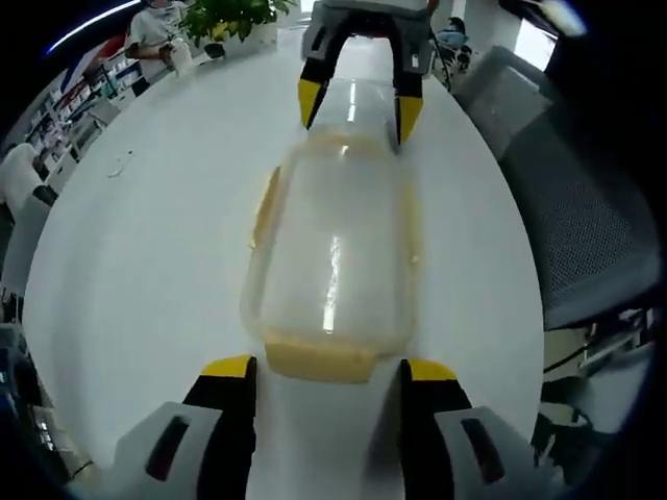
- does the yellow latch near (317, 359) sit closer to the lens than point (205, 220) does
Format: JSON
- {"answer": true}
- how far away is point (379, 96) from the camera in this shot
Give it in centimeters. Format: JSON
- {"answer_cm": 26.2}
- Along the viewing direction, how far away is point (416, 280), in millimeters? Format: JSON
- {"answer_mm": 146}
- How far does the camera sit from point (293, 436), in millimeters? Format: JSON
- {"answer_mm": 105}
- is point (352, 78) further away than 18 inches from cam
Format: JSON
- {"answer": false}
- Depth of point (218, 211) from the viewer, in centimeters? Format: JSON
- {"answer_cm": 17.4}
